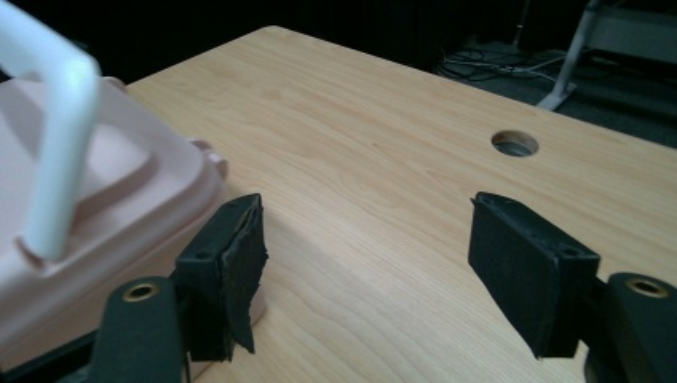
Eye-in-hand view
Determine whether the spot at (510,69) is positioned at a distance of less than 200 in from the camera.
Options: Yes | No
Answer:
Yes
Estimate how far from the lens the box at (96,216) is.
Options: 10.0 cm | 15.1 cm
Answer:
15.1 cm
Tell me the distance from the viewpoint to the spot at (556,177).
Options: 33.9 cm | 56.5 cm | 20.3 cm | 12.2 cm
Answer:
33.9 cm
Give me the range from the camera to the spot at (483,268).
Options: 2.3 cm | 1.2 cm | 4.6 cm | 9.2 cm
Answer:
9.2 cm
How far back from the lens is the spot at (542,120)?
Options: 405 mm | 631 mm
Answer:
405 mm
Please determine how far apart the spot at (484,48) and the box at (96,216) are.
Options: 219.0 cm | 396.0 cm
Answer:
219.0 cm
